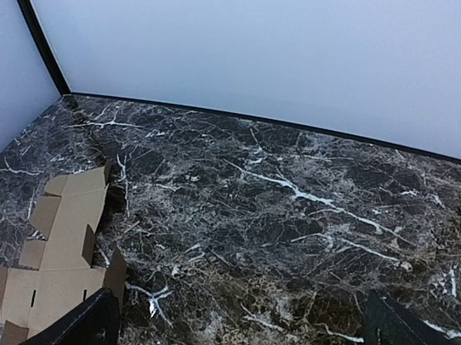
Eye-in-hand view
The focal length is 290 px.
the tiny cardboard scrap at [26, 299] lateral offset	33.6 centimetres left
end effector to the tiny cardboard scrap at [26, 299] axial	14.7 centimetres
the tiny cardboard scrap at [26, 299] up/down offset (gripper frame)	25.1 centimetres down
